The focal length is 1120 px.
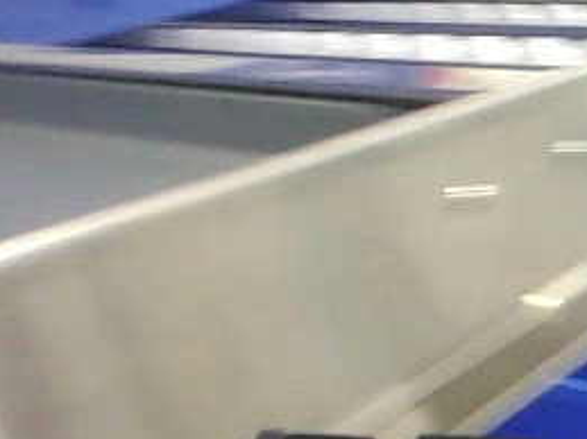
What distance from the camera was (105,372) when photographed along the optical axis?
0.187 m

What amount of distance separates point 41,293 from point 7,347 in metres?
0.010

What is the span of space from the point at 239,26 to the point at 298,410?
42.8 cm

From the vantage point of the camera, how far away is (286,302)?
9.28 inches

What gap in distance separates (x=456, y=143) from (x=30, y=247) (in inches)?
5.42

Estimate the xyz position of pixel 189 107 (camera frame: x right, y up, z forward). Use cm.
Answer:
(-3.8, 4.1, 42.0)

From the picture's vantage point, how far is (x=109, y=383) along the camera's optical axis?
0.617 feet

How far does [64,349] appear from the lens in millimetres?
181

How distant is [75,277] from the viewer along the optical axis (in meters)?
0.184

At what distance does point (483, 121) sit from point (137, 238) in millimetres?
127

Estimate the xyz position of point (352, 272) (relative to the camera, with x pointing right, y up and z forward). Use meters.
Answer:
(0.014, -0.012, 0.257)

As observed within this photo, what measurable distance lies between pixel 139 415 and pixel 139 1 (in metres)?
0.441

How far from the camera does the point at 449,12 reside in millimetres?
679

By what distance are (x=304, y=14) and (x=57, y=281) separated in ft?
1.752

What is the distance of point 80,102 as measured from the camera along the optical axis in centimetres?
46.3

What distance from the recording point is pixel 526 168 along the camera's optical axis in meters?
0.313

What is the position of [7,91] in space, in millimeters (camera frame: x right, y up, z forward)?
(-122, 55, 494)

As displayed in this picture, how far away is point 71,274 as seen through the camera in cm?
18.3
